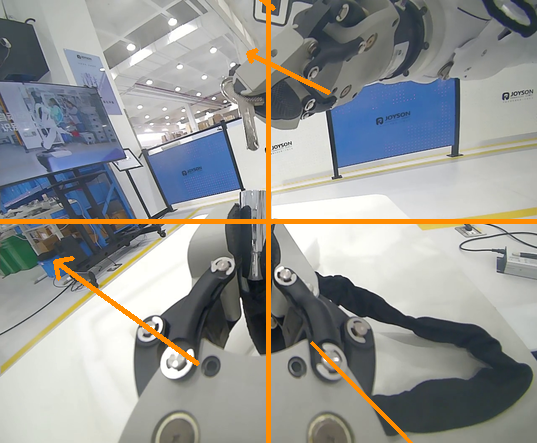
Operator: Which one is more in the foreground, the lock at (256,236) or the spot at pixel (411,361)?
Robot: The lock at (256,236) is in front.
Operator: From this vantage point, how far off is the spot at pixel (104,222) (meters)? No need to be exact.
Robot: I'd say 2.3 meters.
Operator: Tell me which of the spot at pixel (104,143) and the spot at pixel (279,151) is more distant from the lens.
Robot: The more distant is the spot at pixel (279,151).
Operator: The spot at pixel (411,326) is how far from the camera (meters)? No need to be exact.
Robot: Close to 0.2 meters.
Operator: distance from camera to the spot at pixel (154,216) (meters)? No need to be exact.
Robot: 3.4 meters or so.
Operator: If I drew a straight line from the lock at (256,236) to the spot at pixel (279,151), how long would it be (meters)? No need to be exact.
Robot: It comes to 3.0 meters.
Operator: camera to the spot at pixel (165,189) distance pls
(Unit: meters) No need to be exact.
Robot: 3.6 meters or so.
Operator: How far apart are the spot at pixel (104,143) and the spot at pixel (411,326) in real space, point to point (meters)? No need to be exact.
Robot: Estimated: 3.0 meters.
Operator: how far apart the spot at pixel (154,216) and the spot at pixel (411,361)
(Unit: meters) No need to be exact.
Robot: Estimated: 3.7 meters.
